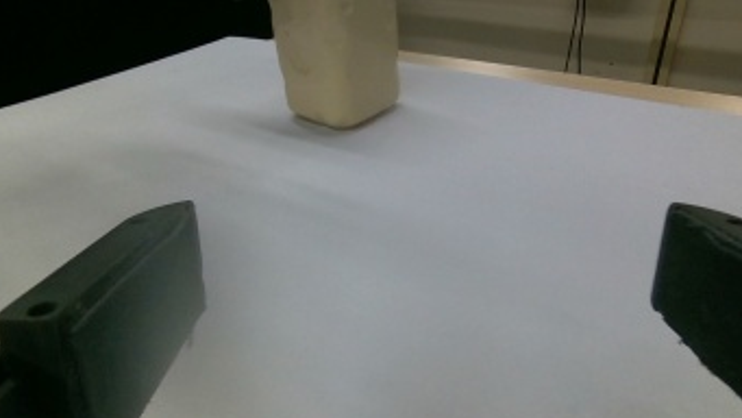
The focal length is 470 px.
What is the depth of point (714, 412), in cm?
16.8
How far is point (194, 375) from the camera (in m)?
0.198
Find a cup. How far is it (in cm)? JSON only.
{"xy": [336, 20], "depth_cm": 33.9}
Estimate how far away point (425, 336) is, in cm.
20.7
